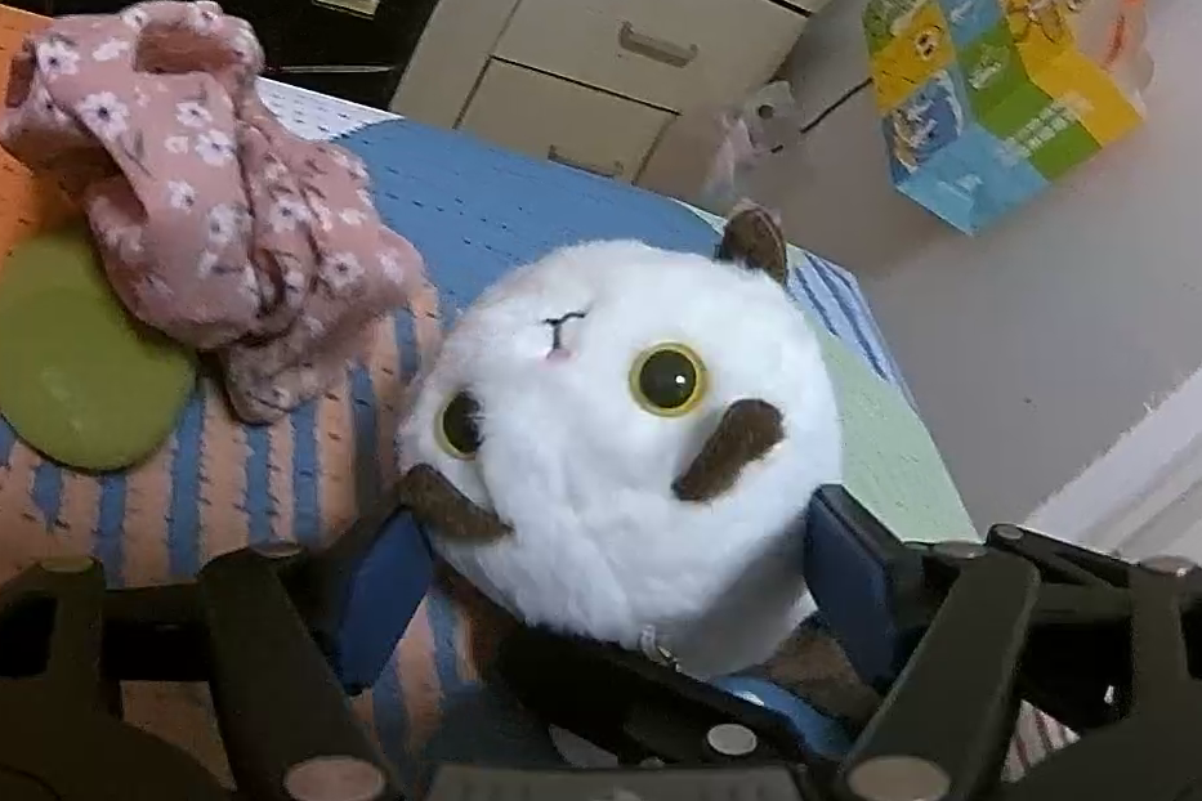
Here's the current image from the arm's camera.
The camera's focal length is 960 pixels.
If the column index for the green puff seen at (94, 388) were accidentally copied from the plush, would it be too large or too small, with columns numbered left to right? Too large
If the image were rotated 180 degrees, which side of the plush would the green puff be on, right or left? Right
